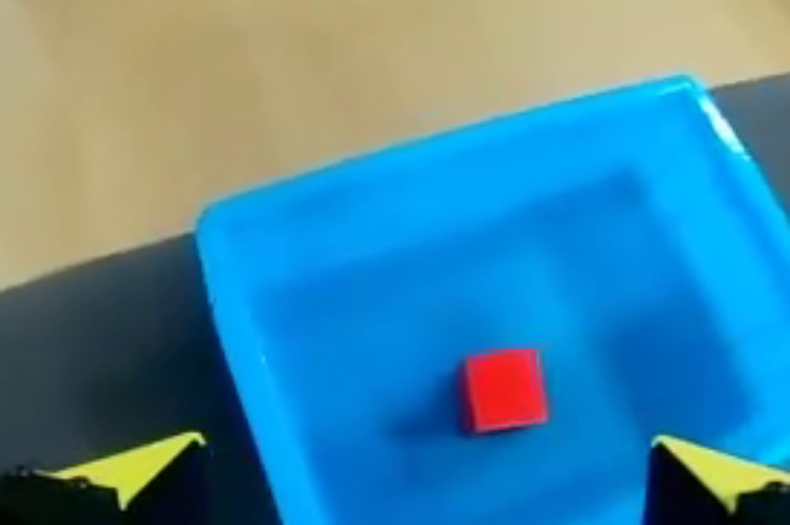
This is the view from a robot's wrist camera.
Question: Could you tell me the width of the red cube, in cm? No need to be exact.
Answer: Approximately 3 centimetres

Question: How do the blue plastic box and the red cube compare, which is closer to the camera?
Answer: The blue plastic box

